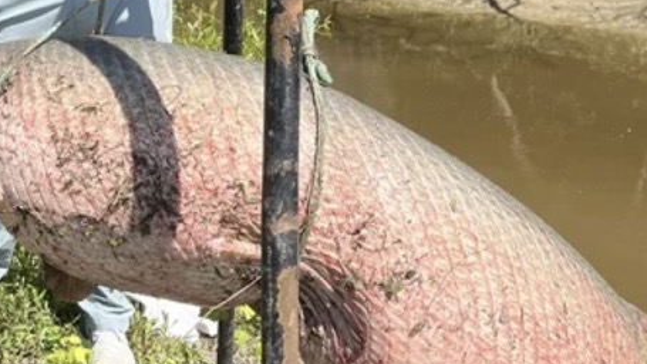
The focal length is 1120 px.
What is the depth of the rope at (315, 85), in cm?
178.4
